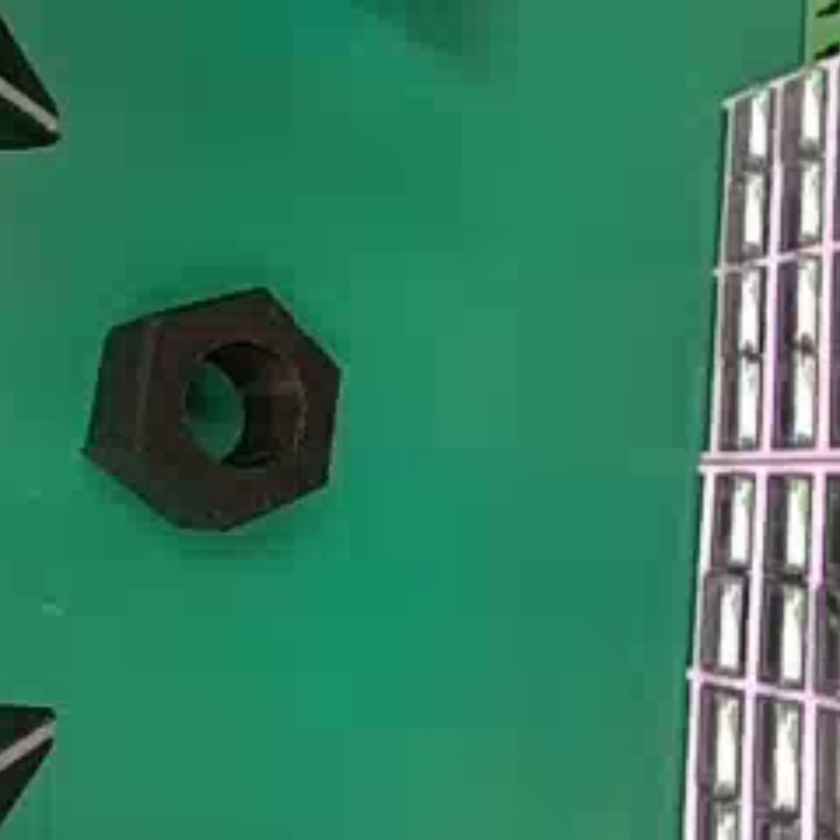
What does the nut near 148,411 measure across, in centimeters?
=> roughly 9.5 cm
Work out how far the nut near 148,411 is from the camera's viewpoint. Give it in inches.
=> roughly 10.5 in
